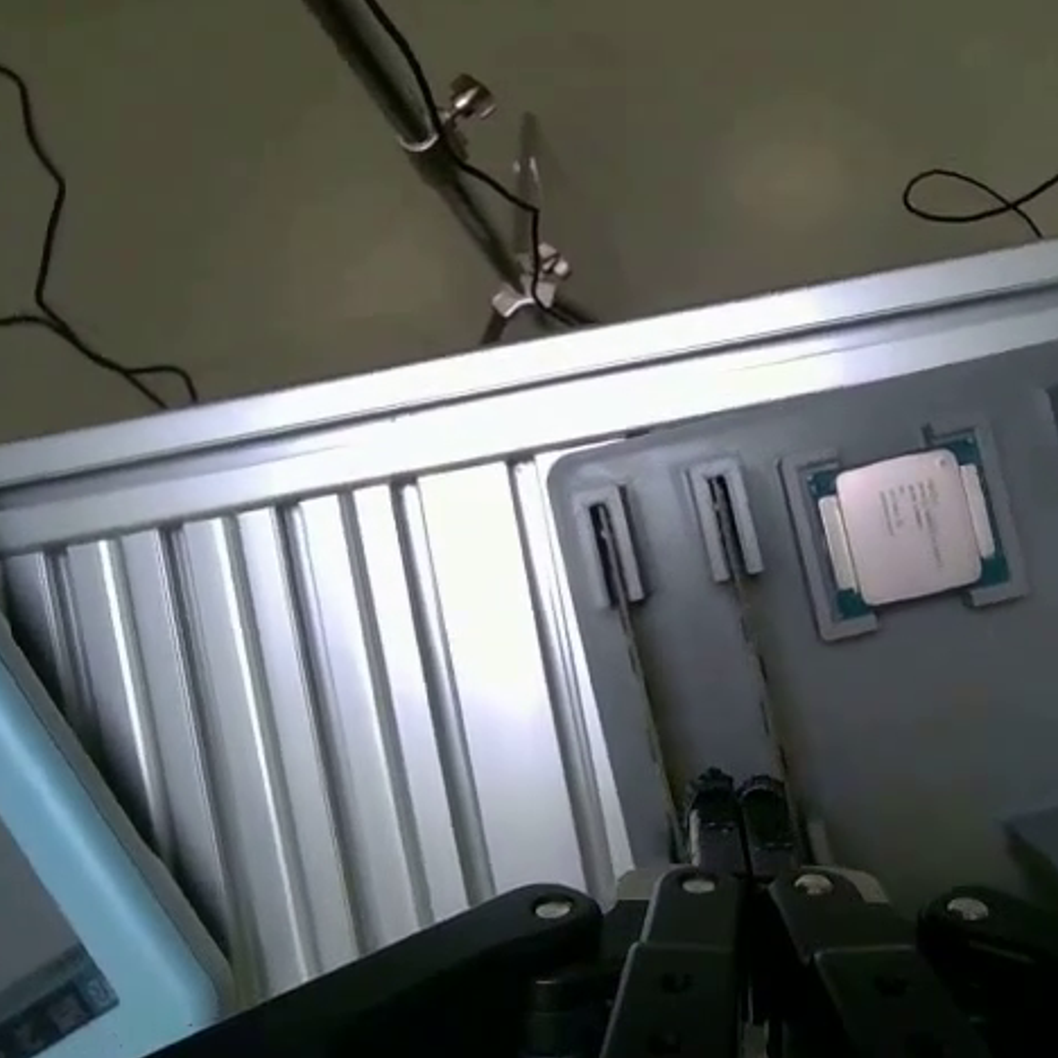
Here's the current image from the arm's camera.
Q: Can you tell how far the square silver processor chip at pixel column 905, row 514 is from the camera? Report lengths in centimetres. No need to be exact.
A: 27 centimetres
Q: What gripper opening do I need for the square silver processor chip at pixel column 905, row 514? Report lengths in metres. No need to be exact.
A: 0.05 metres
